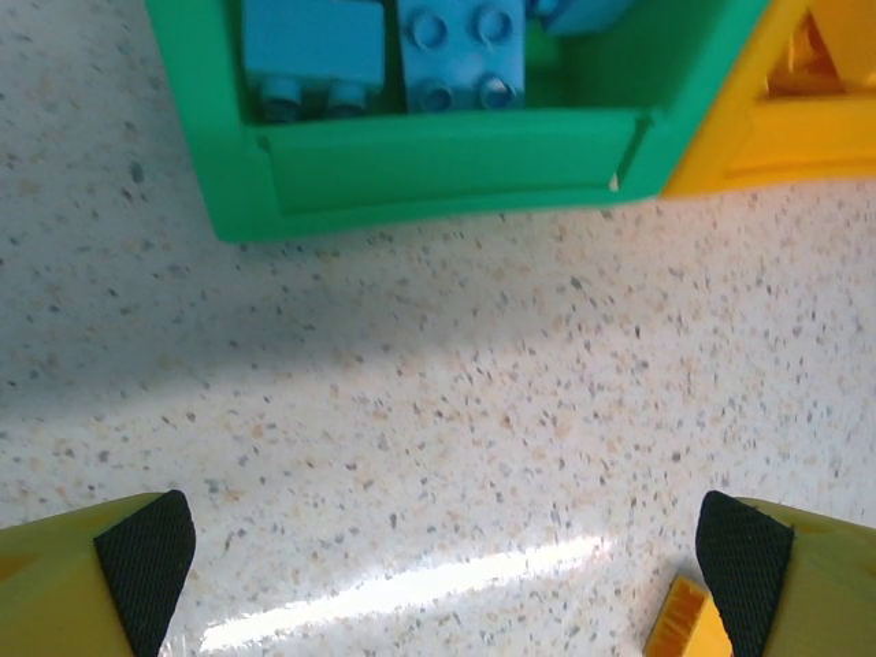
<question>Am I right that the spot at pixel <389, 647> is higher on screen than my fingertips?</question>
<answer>no</answer>
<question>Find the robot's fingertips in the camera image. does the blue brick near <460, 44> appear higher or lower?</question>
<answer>higher</answer>
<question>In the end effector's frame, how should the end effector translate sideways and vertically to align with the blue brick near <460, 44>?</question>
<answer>right by 0.3 cm, then up by 7.6 cm</answer>
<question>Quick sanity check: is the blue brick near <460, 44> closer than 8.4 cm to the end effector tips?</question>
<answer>no</answer>
